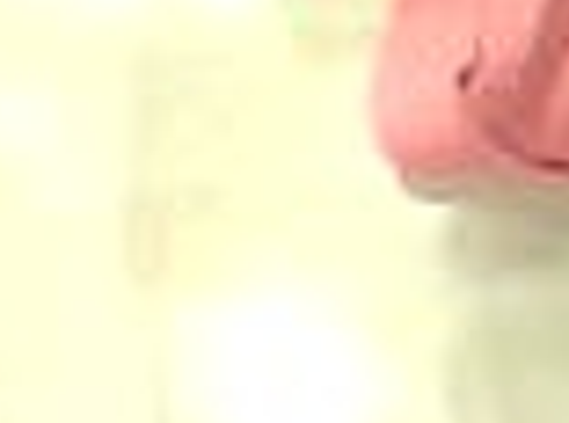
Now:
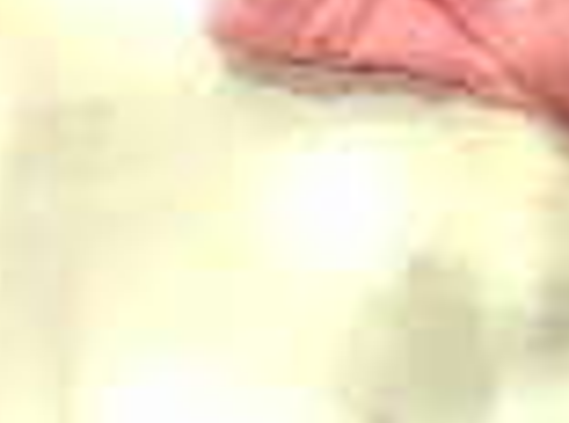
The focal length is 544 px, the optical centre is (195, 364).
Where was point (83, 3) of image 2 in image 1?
[162, 60]
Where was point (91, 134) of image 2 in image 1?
[204, 236]
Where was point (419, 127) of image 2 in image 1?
out of view
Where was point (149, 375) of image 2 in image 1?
out of view
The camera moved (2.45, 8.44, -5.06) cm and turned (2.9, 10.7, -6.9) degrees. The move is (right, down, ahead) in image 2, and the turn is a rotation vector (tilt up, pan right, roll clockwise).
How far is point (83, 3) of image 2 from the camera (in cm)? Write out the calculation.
Match in image 1: (162, 60)
Lens distortion: too large to triangulate
Depth ≈ 29.3 cm
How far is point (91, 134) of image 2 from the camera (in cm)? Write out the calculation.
Match in image 1: (204, 236)
Lens distortion: too large to triangulate
Depth ≈ 29.7 cm
